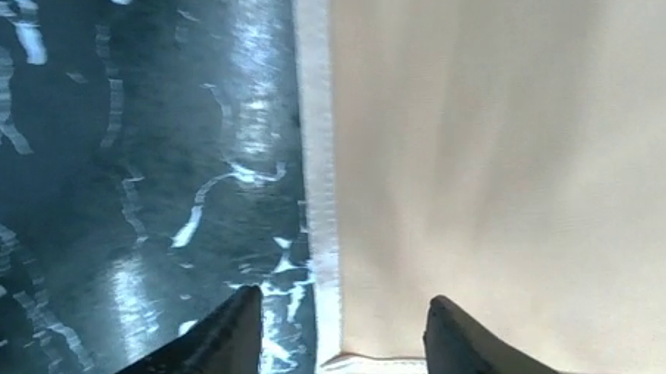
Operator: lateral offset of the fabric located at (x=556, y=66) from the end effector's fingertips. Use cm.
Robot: right: 5.3
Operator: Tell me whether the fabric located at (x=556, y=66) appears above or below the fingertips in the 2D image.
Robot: above
